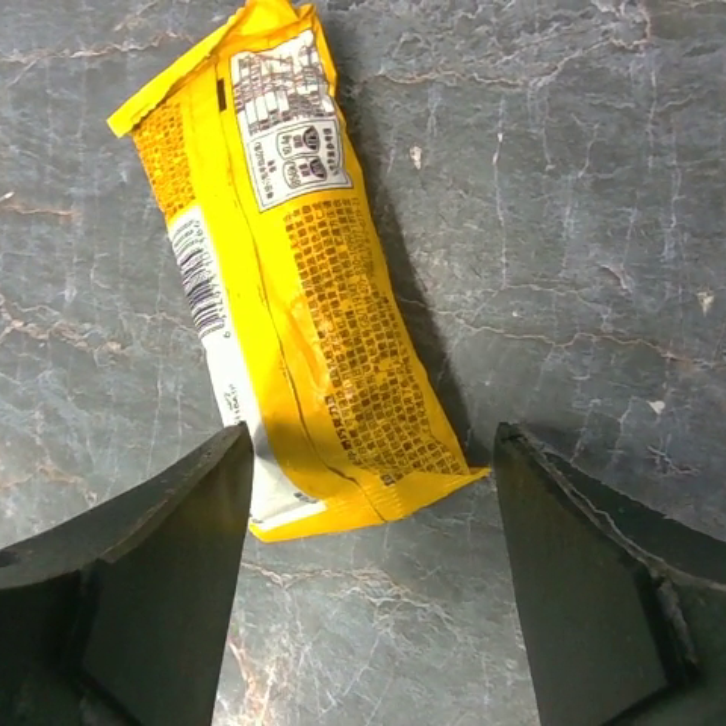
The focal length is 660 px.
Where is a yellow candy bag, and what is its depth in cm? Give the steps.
Position in the image: (233, 120)
Edge pixels: (201, 42), (375, 523)
Apparent span = √((375 - 201)² + (523 - 42)²) = 512 px
Physical span ≈ 12.4 cm
Distance from the camera = focal length · physical span / apparent span = 660 · 12.4 / 512 = 16.0 cm
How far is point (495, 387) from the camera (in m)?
0.154
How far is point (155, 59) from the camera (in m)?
0.186
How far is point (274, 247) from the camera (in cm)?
14.8
